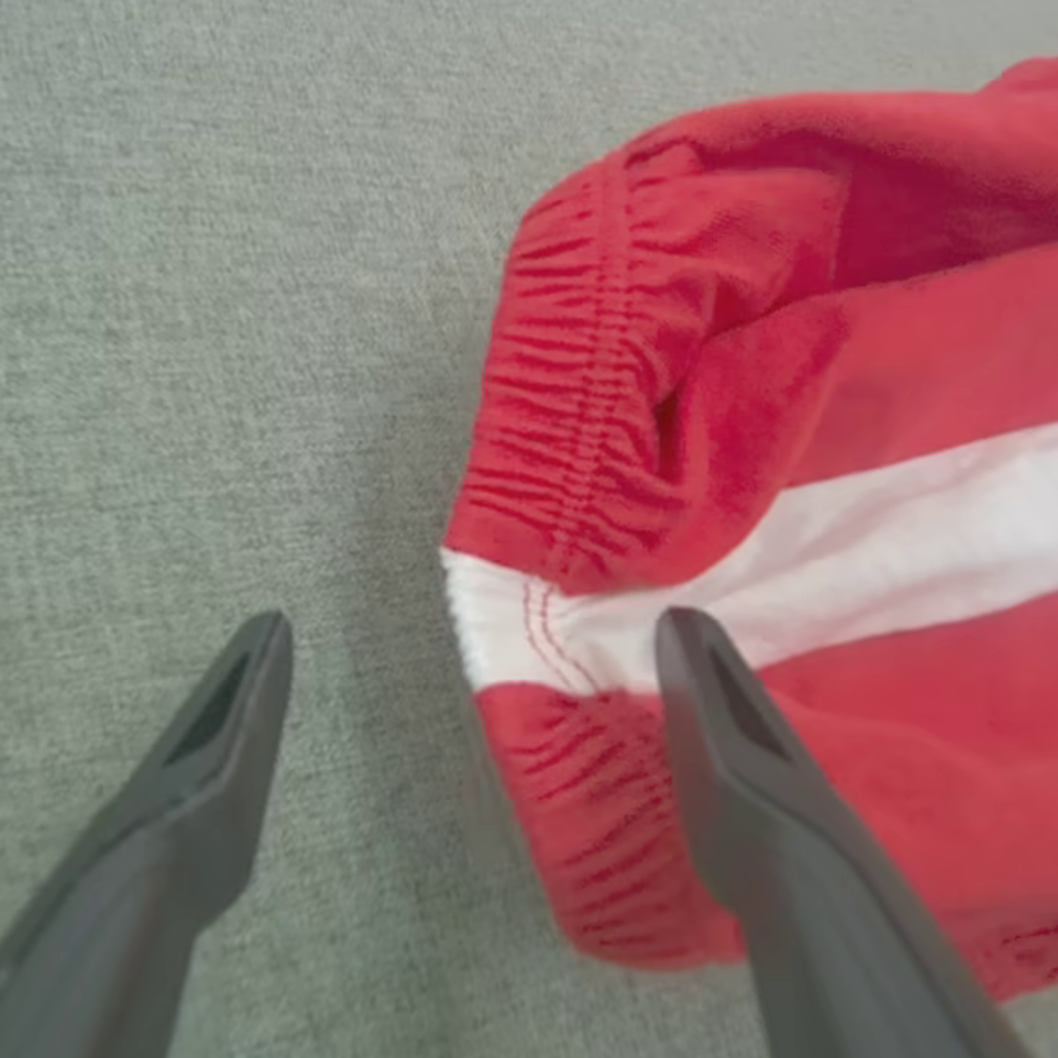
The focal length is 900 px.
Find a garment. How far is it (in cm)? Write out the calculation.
Position in the image: (948, 519)
Opposite edges: (882, 95), (1012, 998)
Span in pixels = √((1012 − 882)² + (998 − 95)²) = 912 px
True span ≈ 12.8 cm
Depth = focal length × true span ÷ span in pixels = 900 × 12.8 ÷ 912 = 12.6 cm
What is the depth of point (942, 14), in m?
0.320
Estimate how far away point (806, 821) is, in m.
0.076
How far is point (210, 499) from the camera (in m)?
0.136
